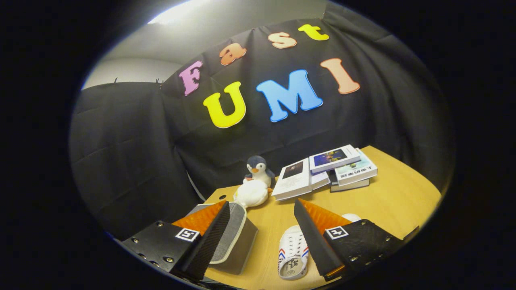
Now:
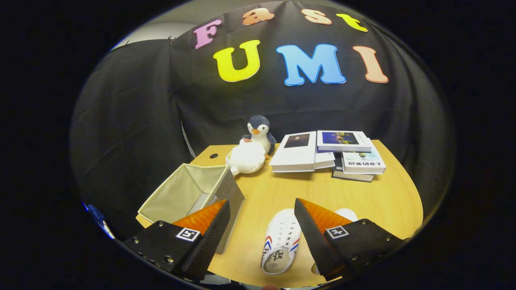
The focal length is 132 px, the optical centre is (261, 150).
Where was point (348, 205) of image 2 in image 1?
[350, 211]
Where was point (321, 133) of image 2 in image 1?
[313, 158]
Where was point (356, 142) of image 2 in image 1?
[345, 156]
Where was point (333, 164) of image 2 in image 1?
[328, 181]
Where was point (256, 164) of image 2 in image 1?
[261, 196]
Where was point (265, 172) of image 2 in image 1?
[271, 202]
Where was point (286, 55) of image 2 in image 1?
[266, 93]
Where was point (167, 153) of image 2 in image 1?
[178, 198]
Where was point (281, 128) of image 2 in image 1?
[277, 164]
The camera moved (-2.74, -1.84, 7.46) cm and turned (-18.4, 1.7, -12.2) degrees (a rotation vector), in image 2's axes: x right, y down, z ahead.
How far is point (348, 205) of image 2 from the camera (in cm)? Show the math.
Same point in image 1: (350, 211)
Lens distortion: too large to triangulate
Estimated depth ≈ 29.9 cm
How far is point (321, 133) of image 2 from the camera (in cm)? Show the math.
Same point in image 1: (313, 158)
Lens distortion: too large to triangulate
Estimated depth ≈ 58.4 cm
